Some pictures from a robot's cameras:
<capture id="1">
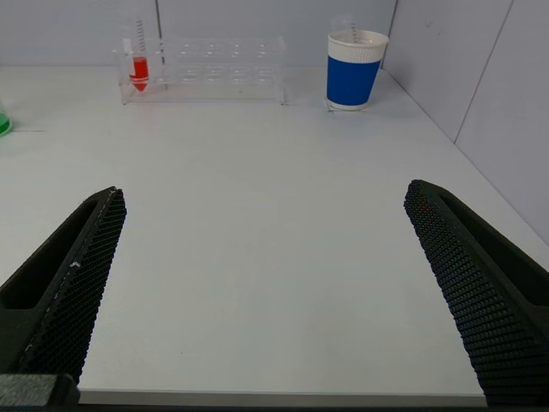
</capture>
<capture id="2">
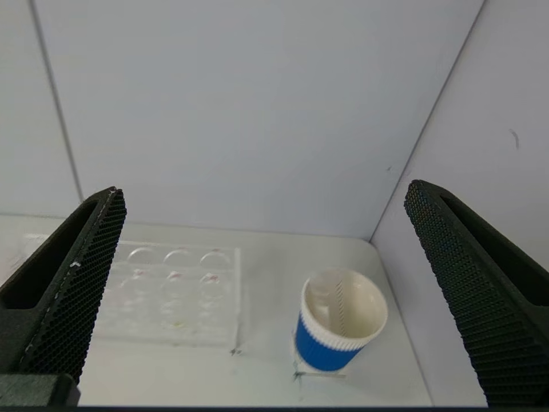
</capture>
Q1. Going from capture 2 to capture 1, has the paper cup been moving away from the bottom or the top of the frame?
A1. the bottom

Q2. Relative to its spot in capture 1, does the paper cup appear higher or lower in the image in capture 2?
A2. lower

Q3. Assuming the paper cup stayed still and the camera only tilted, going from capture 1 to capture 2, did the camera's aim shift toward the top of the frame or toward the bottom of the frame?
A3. toward the top of the frame

